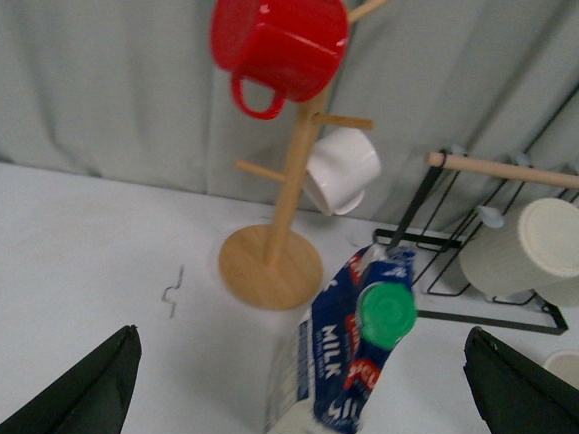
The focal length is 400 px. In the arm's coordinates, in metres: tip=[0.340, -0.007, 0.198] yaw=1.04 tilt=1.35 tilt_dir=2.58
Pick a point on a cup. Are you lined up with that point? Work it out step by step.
Cup: at (344, 164)
Spot straight below the gripper: below the picture
Offset right in the picture ≈ 0.089 m
Offset up in the picture ≈ 0.273 m
Picture right, in the arm's axes = (cos(yaw), sin(yaw)) = (cos(1.04), sin(1.04)) = (0.506, 0.862)
Picture up, in the arm's axes = (-sin(yaw), cos(yaw)) = (-0.862, 0.506)
Move = offset right · picture right + offset up · picture up = 0.089 · (0.506, 0.862) + 0.273 · (-0.862, 0.506) = (-0.190, 0.215) m
New position = tip + move = (0.340, -0.007) + (-0.190, 0.215) = (0.150, 0.208) m
Distance to move = √((-0.190)² + 0.215²) = 0.287 m
Lined up (within 0.02 m)? 0.287 ≥ 0.02, so no
